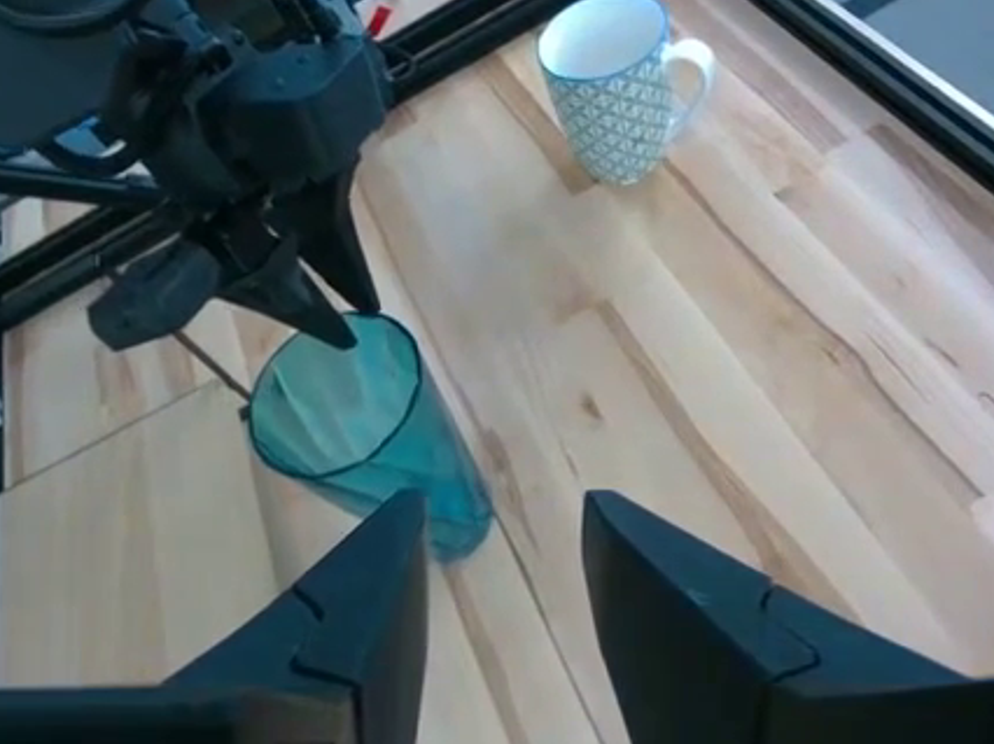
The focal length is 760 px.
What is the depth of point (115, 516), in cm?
52.0
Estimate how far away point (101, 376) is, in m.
0.649
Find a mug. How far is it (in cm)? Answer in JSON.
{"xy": [607, 54], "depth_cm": 50.4}
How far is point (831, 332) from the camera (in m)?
0.455
